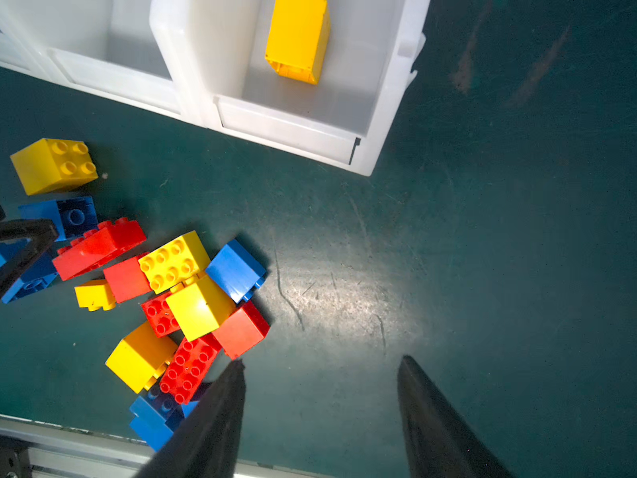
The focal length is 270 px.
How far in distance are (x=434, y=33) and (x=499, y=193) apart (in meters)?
0.12

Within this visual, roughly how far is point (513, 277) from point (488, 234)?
38 mm

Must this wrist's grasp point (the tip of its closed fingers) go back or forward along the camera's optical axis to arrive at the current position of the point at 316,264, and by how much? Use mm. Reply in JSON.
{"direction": "forward", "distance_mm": 131}

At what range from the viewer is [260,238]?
22.8cm

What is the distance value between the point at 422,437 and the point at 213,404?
0.06 metres

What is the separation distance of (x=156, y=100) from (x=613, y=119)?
1.030ft

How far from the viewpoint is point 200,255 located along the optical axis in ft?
0.74

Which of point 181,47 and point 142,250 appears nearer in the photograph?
point 181,47

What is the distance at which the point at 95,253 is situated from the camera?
21.6cm

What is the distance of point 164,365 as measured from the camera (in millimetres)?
244

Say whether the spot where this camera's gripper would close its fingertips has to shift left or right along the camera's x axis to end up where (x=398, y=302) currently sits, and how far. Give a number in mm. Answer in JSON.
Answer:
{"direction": "right", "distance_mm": 68}

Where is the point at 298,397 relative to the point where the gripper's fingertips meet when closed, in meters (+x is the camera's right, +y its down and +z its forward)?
(-0.017, 0.089, 0.155)

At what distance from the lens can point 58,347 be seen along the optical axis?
271 mm

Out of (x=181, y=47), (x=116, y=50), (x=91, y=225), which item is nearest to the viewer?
(x=181, y=47)

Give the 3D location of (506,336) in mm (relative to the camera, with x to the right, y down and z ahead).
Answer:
(151, 73, 221)

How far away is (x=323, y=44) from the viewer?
0.18 m

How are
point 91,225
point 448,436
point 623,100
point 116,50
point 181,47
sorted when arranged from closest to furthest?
point 448,436 < point 181,47 < point 623,100 < point 116,50 < point 91,225

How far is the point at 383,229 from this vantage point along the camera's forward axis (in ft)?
0.71

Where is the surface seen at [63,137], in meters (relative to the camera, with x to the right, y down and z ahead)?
(-0.229, -0.084, 0.231)

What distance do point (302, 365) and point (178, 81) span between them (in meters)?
0.23

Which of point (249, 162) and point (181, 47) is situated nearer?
point (181, 47)

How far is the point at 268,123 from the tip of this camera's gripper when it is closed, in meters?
0.14

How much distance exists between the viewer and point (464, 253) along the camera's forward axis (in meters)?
0.21

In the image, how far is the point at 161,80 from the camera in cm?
16.9

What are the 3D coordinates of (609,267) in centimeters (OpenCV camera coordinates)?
(21.5, 2.0, 20.3)

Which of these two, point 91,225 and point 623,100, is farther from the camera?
point 91,225

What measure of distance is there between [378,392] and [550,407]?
13.8 cm
